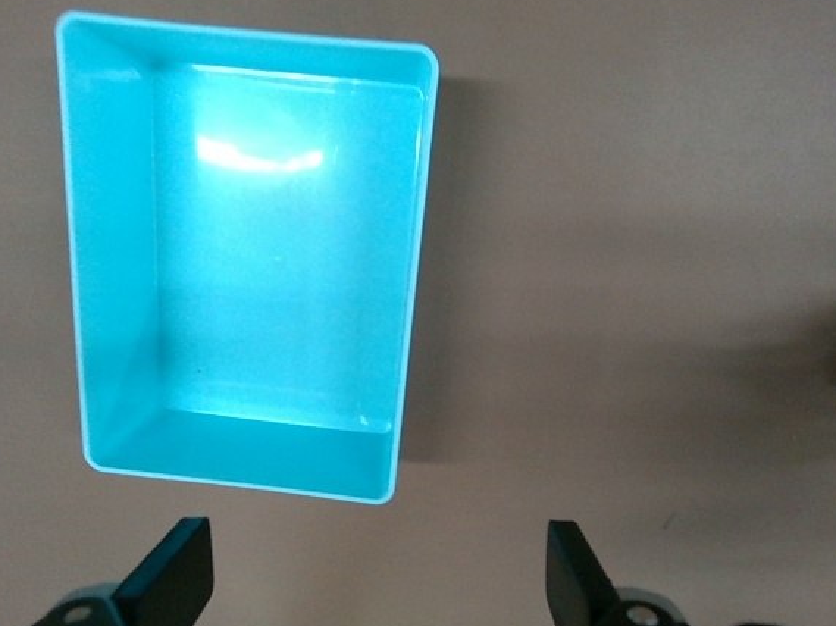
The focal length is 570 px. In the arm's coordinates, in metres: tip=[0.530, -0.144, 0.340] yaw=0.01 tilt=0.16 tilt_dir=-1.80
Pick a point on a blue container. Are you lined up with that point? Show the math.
Blue container: at (109, 272)
Where the gripper would land: (412, 344)
Gap right in the picture ≈ -0.232 m
Gap up in the picture ≈ 0.049 m
Picture right, in the arm's axes = (cos(yaw), sin(yaw)) = (cos(0.01), sin(0.01)) = (1.000, 0.010)
Picture up, in the arm's axes = (-sin(yaw), cos(yaw)) = (-0.010, 1.000)
Move = gap right × picture right + gap up × picture up = -0.232 × (1.000, 0.010) + 0.049 × (-0.010, 1.000) = (-0.232, 0.047) m
New position = tip + move = (0.530, -0.144) + (-0.232, 0.047) = (0.298, -0.097) m
Distance to move = √((-0.232)² + 0.047²) = 0.237 m
Lined up (within 0.02 m)? 0.237 ≥ 0.02, so no
